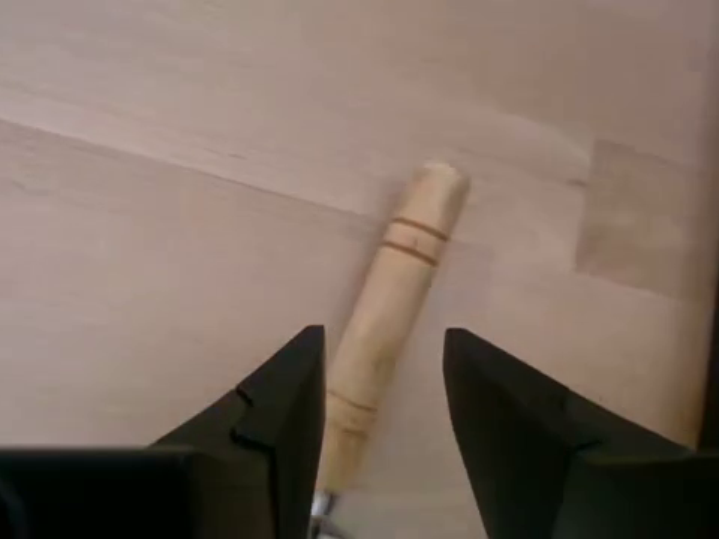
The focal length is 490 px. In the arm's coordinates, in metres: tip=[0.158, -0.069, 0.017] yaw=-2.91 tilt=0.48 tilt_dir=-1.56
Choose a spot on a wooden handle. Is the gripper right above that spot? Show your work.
Wooden handle: at (388, 304)
Going straight down, the gripper lands at: (375, 346)
Offset right in the image ≈ 0.004 m
Offset up in the image ≈ 0.011 m
Image right, in the arm's axes = (cos(yaw), sin(yaw)) = (cos(-2.91), sin(-2.91)) = (-0.973, -0.230)
Image up, in the arm's axes = (-sin(yaw), cos(yaw)) = (0.230, -0.973)
Move = offset right × image right + offset up × image up = 0.004 × (-0.973, -0.230) + 0.011 × (0.230, -0.973) = (-0.001, -0.012) m
Target = tip + move = (0.158, -0.069) + (-0.001, -0.012) = (0.157, -0.081) m
Length of the move = √((-0.001)² + (-0.012)²) = 0.012 m
Lined up (within 0.02 m)? 0.012 < 0.02, so yes
